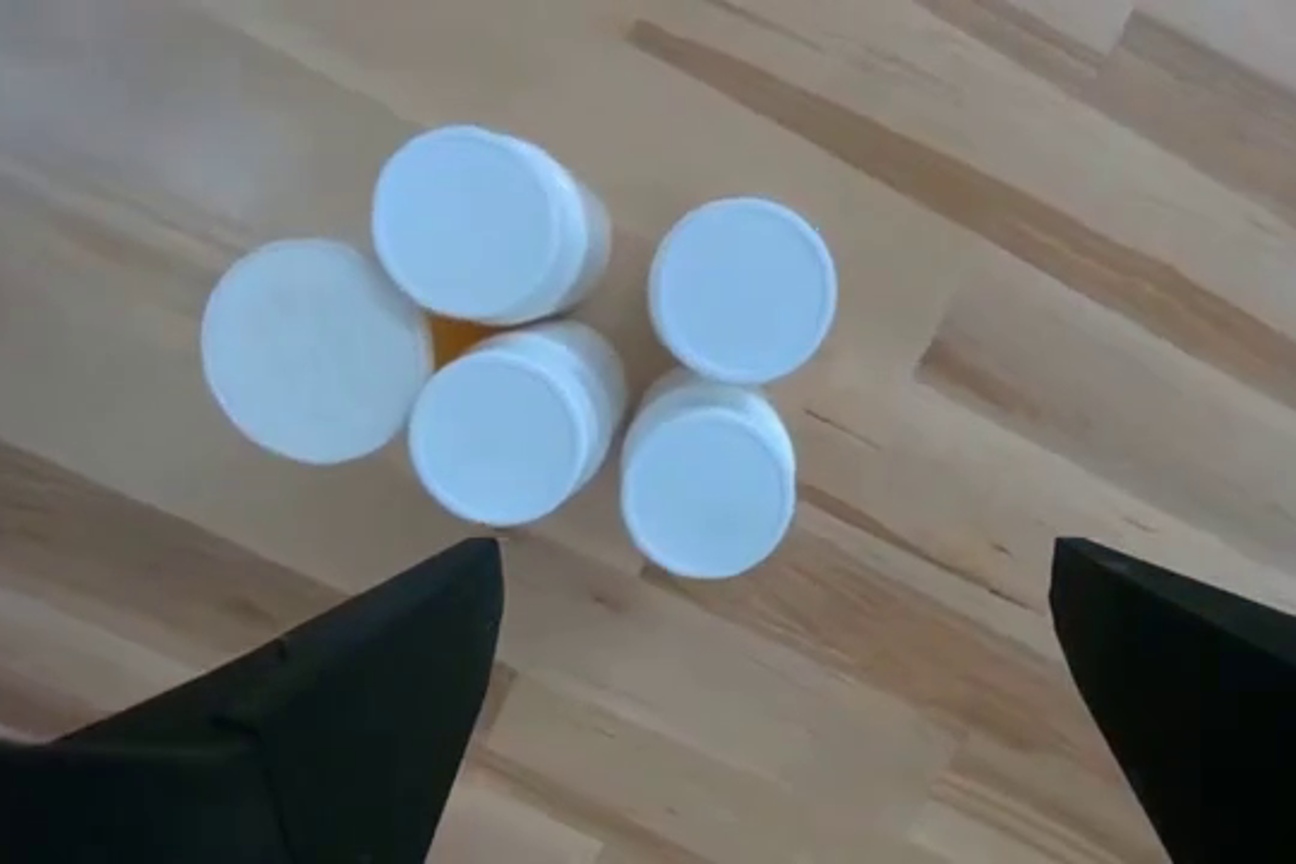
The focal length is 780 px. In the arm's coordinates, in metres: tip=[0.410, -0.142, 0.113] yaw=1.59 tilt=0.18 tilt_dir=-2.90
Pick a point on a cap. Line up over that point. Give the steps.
Cap: pixel (313, 332)
Where the gripper would land: (774, 477)
Offset right in the picture ≈ -0.092 m
Offset up in the picture ≈ 0.030 m
Picture right, in the arm's axes = (cos(yaw), sin(yaw)) = (cos(1.59), sin(1.59)) = (-0.019, 1.000)
Picture up, in the arm's axes = (-sin(yaw), cos(yaw)) = (-1.000, -0.019)
Move = offset right × picture right + offset up × picture up = -0.092 × (-0.019, 1.000) + 0.030 × (-1.000, -0.019) = (-0.028, -0.093) m
Goal = tip + move = (0.410, -0.142) + (-0.028, -0.093) = (0.382, -0.235) m
Length of the move = √((-0.028)² + (-0.093)²) = 0.097 m
Lined up already (within 0.02 m)? 0.097 ≥ 0.02, so no
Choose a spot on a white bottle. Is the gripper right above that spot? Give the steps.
White bottle: pixel (490, 226)
Where the gripper would land: (774, 477)
Offset right in the picture ≈ -0.055 m
Offset up in the picture ≈ 0.049 m
Picture right, in the arm's axes = (cos(yaw), sin(yaw)) = (cos(1.59), sin(1.59)) = (-0.019, 1.000)
Picture up, in the arm's axes = (-sin(yaw), cos(yaw)) = (-1.000, -0.019)
Move = offset right × picture right + offset up × picture up = -0.055 × (-0.019, 1.000) + 0.049 × (-1.000, -0.019) = (-0.048, -0.056) m
Goal = tip + move = (0.410, -0.142) + (-0.048, -0.056) = (0.362, -0.198) m
Length of the move = √((-0.048)² + (-0.056)²) = 0.074 m
Lined up (within 0.02 m)? 0.074 ≥ 0.02, so no
